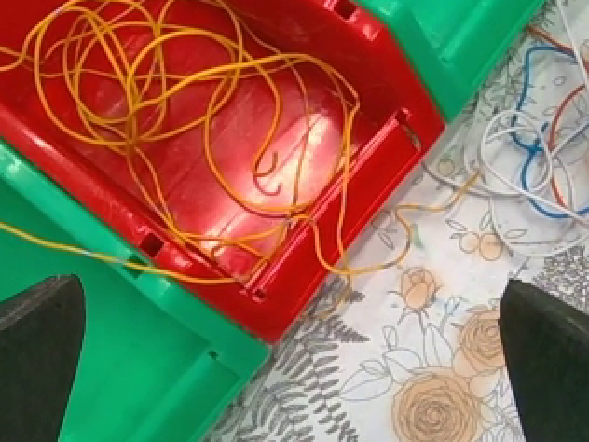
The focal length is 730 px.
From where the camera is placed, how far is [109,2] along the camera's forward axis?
13.42 inches

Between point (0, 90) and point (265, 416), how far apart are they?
177 millimetres

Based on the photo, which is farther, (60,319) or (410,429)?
(410,429)

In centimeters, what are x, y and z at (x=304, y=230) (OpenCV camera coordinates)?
(0.4, 0.4, 29.2)

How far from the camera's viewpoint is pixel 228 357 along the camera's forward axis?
28.9cm

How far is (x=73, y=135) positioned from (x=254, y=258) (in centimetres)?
9.6

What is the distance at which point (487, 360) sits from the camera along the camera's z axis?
33.0cm

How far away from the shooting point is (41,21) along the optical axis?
30.5 centimetres

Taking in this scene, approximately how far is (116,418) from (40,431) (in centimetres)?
20.9

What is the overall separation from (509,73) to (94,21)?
195 millimetres

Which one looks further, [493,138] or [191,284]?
[493,138]

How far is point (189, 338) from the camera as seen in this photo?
32.9 centimetres

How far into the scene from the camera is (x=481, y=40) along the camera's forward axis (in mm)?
305

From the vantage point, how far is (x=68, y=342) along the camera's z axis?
0.468ft

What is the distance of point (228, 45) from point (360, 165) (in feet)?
0.31

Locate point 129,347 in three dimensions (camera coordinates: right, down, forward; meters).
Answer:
(-0.074, 0.057, 0.330)

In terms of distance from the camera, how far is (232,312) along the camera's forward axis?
28.1 cm

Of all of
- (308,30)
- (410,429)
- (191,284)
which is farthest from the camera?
(410,429)

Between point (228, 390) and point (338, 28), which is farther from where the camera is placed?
point (228, 390)

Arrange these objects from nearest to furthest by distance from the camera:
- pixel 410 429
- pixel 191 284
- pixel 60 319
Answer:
pixel 60 319 < pixel 191 284 < pixel 410 429

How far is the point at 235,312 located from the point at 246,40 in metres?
0.14

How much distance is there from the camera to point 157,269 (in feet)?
0.85

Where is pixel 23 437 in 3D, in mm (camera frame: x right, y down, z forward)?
(-44, 35, 119)
